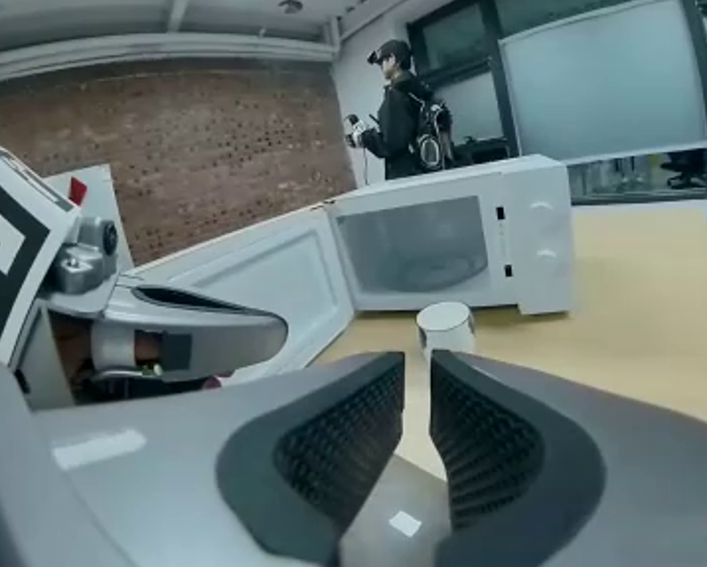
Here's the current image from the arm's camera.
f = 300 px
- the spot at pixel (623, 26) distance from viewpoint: 109 cm
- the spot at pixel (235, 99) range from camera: 272 cm
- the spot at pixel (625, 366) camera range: 29 cm
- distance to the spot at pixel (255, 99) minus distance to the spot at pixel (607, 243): 227 cm
